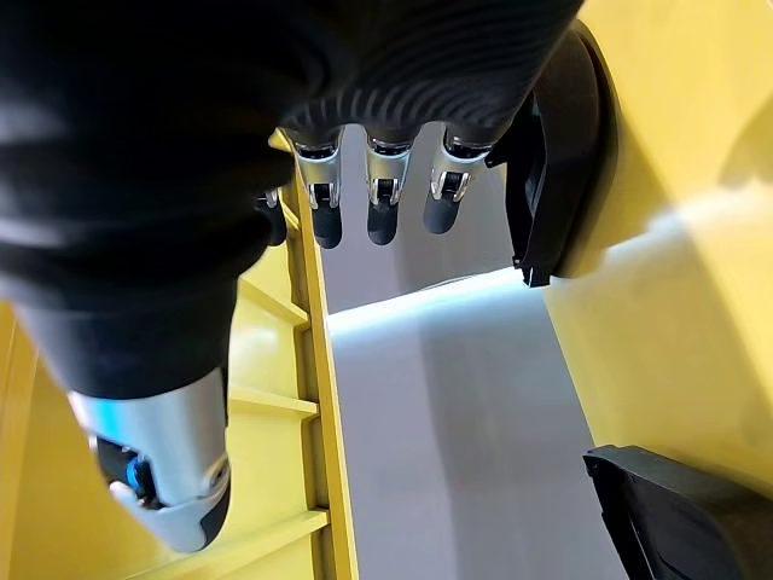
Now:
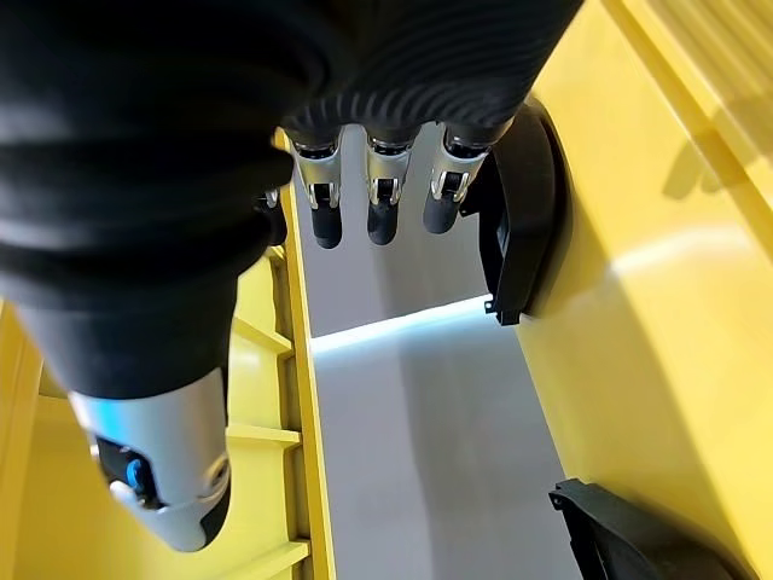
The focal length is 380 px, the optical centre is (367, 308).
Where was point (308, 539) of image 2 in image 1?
[327, 509]
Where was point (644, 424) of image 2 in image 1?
[697, 376]
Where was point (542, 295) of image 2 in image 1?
[577, 250]
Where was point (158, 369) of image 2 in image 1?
on the gripper
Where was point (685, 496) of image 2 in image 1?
[745, 450]
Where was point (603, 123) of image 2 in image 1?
[659, 24]
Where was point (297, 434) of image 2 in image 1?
[315, 405]
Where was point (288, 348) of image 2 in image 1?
[304, 320]
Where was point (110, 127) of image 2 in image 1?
on the gripper
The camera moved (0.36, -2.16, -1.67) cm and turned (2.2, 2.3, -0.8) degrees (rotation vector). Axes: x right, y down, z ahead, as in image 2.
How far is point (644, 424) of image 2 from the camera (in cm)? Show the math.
Match in image 1: (697, 376)
Lens distortion: small
Corrected for the turn = (697, 376) rotated by (-2.2, -2.3, 0.8) degrees = (672, 393)
Disparity in y = 393 - 424 = -31 px
Pixels from centre = 393 - 308 = 85 px
Depth = (focal length * move down - pixels from centre * move ahead) / disparity = (380 * (-2.16) - 85 * (-1.67)) / (-31) = (-820.8 - (-141.95)) / (-31) = -678.85 / (-31) = 21.9 cm
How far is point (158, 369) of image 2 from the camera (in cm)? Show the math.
Match in image 1: it moves with the camera, so can't triangulate
Depth ~ 6.0 cm
